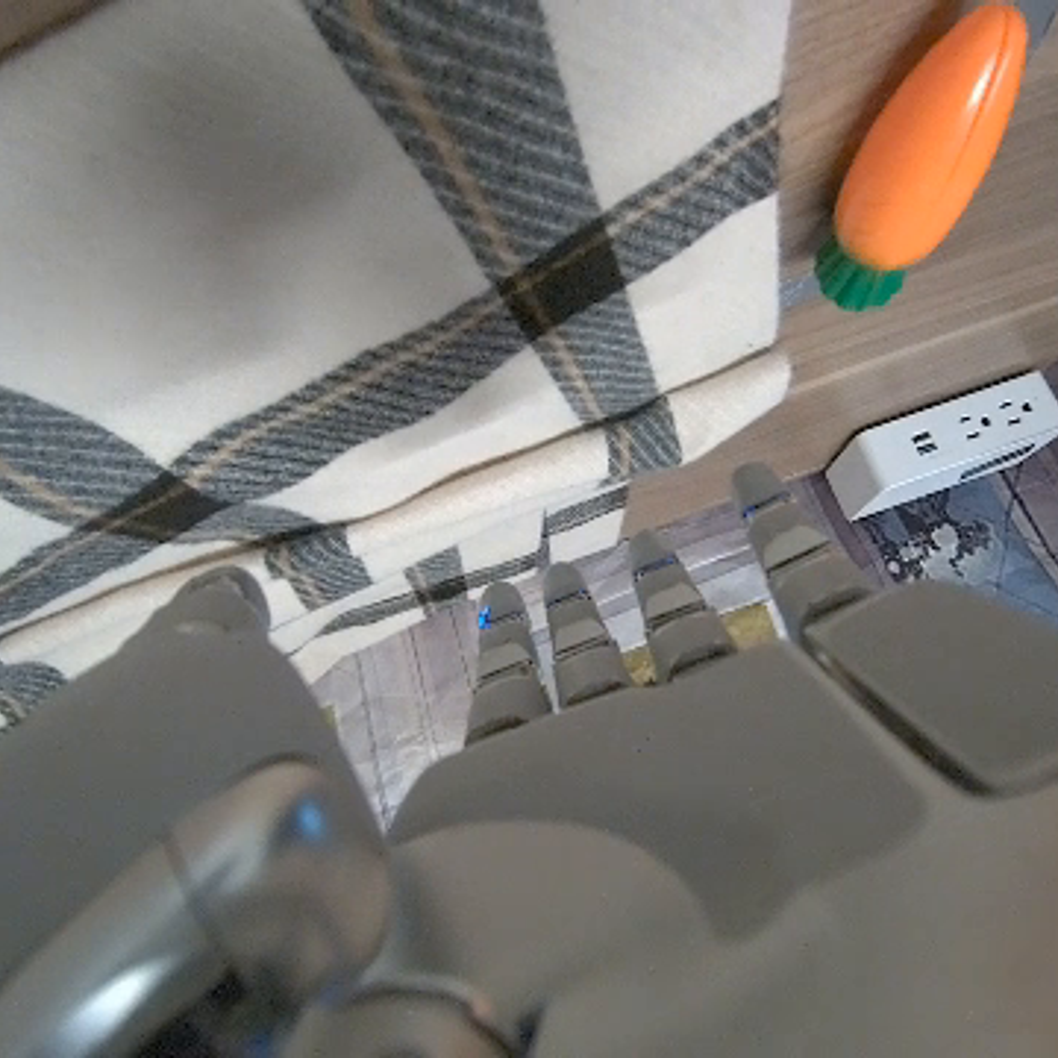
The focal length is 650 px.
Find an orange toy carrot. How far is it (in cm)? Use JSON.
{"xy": [938, 148], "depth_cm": 17.7}
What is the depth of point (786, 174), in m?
0.209
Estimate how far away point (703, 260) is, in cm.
23.0
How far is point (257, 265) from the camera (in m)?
0.175
